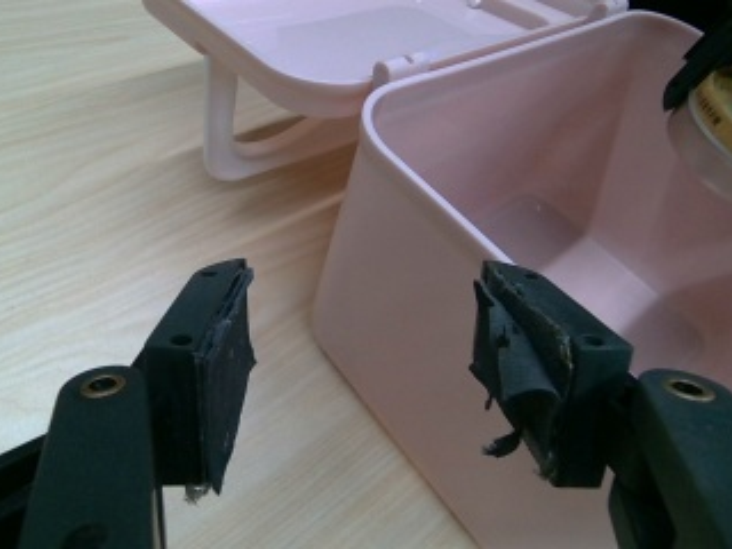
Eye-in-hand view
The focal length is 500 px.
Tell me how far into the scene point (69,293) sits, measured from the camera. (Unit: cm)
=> It's 22.6 cm away.
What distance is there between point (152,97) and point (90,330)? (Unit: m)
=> 0.181 m or so.
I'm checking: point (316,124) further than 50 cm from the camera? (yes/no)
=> no
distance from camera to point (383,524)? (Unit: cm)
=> 20.4 cm.
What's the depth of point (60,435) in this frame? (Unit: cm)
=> I'd say 5.7 cm.
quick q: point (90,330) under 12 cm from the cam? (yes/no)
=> no
